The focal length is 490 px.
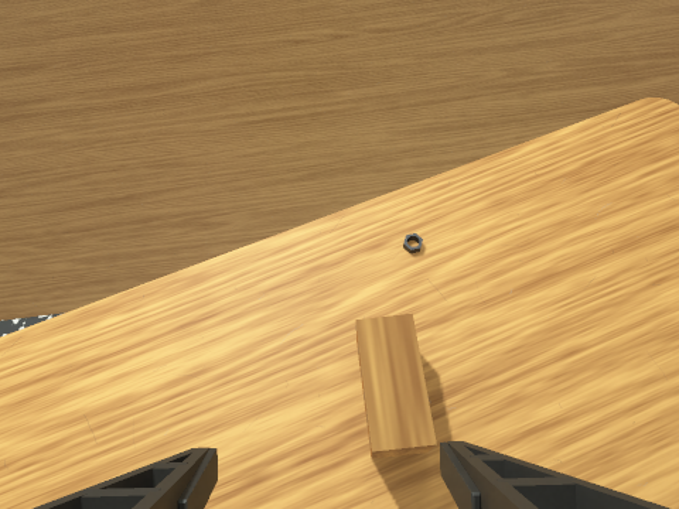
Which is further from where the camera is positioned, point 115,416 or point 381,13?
point 381,13

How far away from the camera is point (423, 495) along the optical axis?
0.216 meters

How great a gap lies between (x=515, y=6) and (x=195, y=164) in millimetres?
1217

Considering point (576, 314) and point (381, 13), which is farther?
point (381, 13)

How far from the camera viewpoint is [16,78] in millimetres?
1654

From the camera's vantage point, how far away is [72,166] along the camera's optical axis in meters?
1.466

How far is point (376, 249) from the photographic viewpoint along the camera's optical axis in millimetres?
273

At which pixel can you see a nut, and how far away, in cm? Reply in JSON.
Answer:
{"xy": [412, 238], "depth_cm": 27.3}

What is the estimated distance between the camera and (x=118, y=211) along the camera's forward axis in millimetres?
1382

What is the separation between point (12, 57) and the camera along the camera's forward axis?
1.705m

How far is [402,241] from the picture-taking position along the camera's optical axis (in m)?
0.275

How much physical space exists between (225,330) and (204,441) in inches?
2.19

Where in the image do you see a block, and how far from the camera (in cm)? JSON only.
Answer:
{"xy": [393, 386], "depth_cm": 20.3}

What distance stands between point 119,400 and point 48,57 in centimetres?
188.1

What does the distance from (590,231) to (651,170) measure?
5.9cm

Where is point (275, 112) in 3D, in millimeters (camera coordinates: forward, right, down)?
(1523, -203, -446)

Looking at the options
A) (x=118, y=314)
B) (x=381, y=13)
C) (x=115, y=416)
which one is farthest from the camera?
(x=381, y=13)

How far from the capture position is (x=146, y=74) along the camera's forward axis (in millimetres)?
1631

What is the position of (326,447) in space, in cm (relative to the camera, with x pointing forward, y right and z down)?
(22.7, -0.6, 9.0)
